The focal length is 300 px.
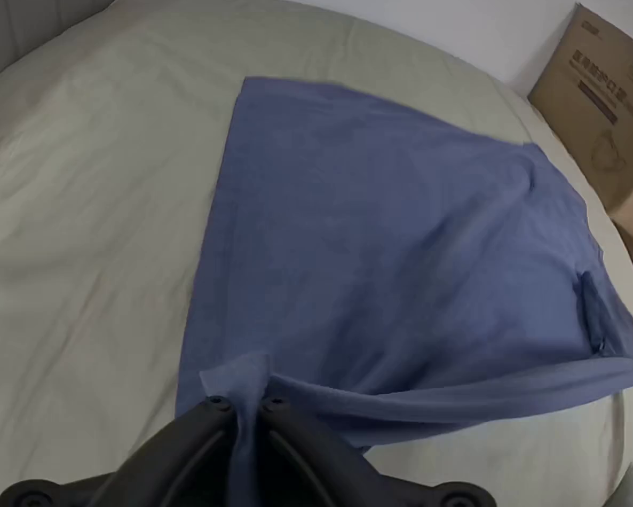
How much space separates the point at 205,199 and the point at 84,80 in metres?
0.289

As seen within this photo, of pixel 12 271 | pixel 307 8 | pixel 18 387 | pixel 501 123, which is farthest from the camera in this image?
pixel 307 8

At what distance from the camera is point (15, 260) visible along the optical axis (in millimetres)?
147

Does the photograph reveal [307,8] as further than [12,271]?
Yes

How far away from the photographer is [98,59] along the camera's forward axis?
0.312 metres

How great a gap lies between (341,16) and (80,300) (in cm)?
92.5

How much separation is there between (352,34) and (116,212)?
2.220ft

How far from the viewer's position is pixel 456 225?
259mm

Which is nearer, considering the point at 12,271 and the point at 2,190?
the point at 12,271

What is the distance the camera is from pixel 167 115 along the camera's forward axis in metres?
0.270

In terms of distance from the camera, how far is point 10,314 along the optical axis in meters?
0.128

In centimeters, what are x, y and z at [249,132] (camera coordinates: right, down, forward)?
(-6.3, -12.2, 28.4)

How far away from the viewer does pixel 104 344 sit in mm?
147

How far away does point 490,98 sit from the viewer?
660mm

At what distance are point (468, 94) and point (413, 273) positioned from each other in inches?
23.53

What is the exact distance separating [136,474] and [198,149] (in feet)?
0.864

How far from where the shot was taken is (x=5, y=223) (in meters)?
0.156

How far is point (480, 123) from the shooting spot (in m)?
0.502

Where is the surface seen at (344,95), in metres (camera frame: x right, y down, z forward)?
(0.045, -0.207, 0.371)

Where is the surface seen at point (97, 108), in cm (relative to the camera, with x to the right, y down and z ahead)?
(-23.6, -16.7, 25.2)

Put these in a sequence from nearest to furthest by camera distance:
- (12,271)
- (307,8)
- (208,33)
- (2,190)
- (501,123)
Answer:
1. (12,271)
2. (2,190)
3. (208,33)
4. (501,123)
5. (307,8)

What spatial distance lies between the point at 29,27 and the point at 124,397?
2.292 feet

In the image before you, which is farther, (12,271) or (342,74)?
(342,74)
